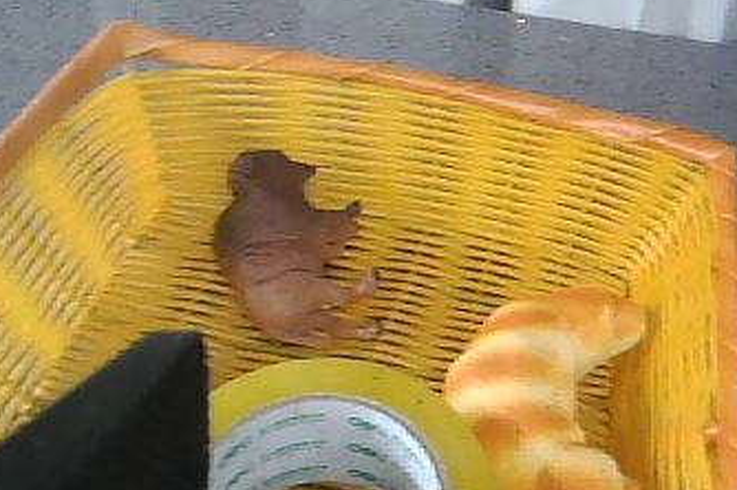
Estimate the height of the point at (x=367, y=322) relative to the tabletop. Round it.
Measured up from the tabletop, the point at (x=367, y=322) is at 2 centimetres.
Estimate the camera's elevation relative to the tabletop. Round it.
The lens's height over the tabletop is 37 centimetres.
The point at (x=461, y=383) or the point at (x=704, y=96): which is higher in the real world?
The one that's higher is the point at (x=461, y=383).
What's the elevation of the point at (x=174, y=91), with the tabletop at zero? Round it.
Measured up from the tabletop, the point at (x=174, y=91) is at 6 centimetres.
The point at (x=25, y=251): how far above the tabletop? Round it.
Relative to the tabletop, the height of the point at (x=25, y=251) is 5 centimetres.
